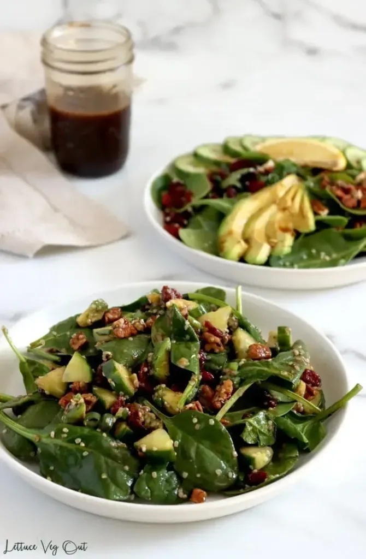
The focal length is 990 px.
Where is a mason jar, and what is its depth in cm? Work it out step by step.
Pixel: (89, 95)
Endpoints: (86, 22), (92, 177)
Size in pixels = √((92 - 86)² + (177 - 22)²) = 155 px
Real size ≈ 13.4 cm
Depth = focal length · real size / size in pixels = 990 · 13.4 / 155 = 85.6 cm
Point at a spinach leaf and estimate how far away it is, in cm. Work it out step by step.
Pixel: (201, 450)
Endpoints: (147, 402), (227, 487)
Size in pixels = √((227 - 147)² + (487 - 402)²) = 117 px
Real size ≈ 6.6 cm
Depth = focal length · real size / size in pixels = 990 · 6.6 / 117 = 55.8 cm
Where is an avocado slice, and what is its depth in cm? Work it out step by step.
Pixel: (243, 214)
Endpoints: (219, 251), (289, 174)
Size in pixels = √((289 - 219)² + (251 - 174)²) = 104 px
Real size ≈ 8.1 cm
Depth = focal length · real size / size in pixels = 990 · 8.1 / 104 = 77.1 cm
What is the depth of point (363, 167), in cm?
84.1
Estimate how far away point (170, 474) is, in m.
0.557
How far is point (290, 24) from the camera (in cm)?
109.7
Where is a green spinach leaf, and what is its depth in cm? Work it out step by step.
Pixel: (158, 485)
Endpoints: (137, 478), (177, 492)
Size in pixels = √((177 - 137)² + (492 - 478)²) = 42 px
Real size ≈ 2.3 cm
Depth = focal length · real size / size in pixels = 990 · 2.3 / 42 = 54.2 cm
